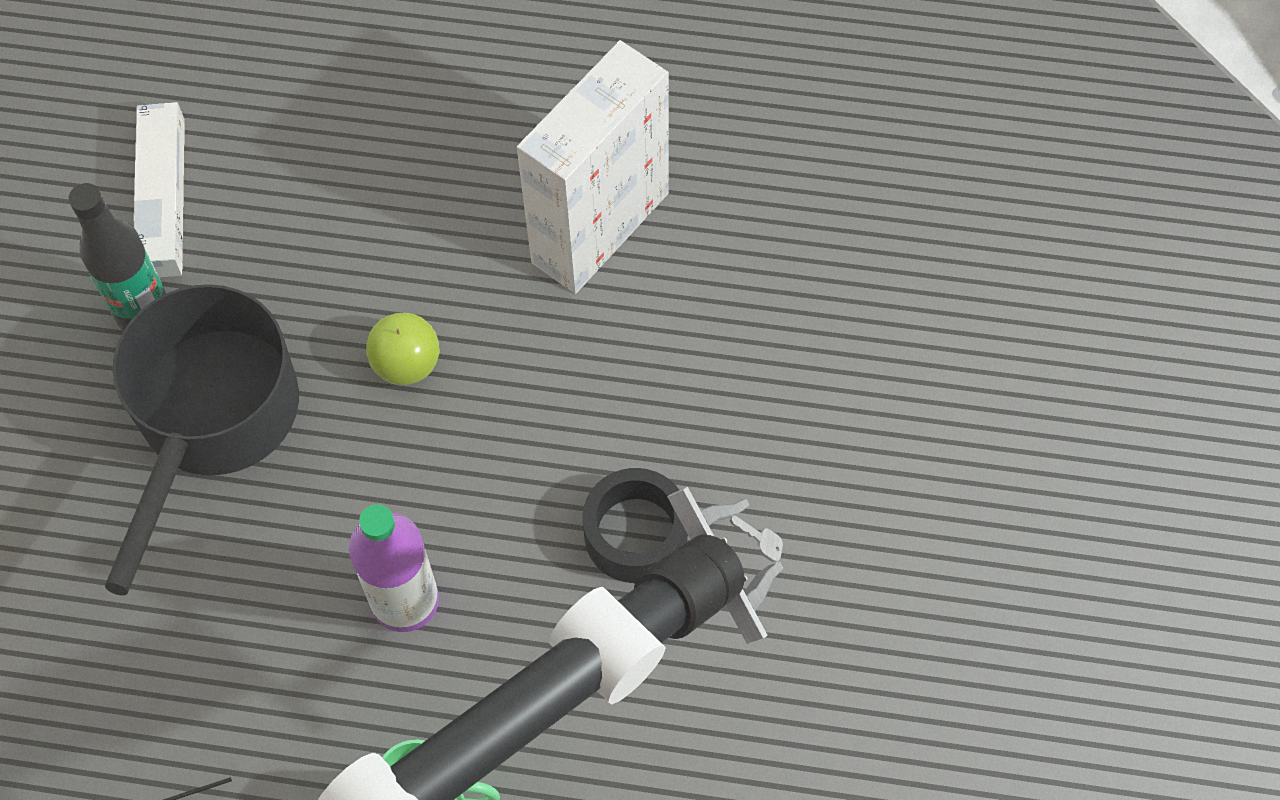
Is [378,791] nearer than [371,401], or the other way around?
[378,791]

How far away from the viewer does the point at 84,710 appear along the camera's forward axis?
1907 mm

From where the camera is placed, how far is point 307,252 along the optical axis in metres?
2.118

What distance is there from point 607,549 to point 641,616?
43.0 centimetres

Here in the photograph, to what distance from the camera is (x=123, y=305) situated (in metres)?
2.016

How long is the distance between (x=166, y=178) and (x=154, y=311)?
19.1 centimetres

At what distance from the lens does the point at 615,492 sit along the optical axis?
1.962 metres

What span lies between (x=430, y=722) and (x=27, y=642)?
0.404 metres

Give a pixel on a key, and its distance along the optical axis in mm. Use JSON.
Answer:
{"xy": [764, 538], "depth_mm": 1637}

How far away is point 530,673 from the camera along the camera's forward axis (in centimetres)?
144.0

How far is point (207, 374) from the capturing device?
205.3 cm

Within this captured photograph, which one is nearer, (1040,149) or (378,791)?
(378,791)

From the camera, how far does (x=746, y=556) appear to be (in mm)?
1965

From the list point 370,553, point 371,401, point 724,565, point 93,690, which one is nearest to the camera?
point 724,565

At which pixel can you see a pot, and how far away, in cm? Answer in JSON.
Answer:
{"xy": [200, 389], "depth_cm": 204.6}

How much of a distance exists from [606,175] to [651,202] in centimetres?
15.8

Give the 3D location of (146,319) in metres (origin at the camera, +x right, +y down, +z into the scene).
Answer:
(-0.495, -0.081, 1.996)

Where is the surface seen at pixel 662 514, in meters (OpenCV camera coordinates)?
(0.022, 0.114, 1.985)

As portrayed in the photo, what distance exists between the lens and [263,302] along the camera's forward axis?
209.3 centimetres
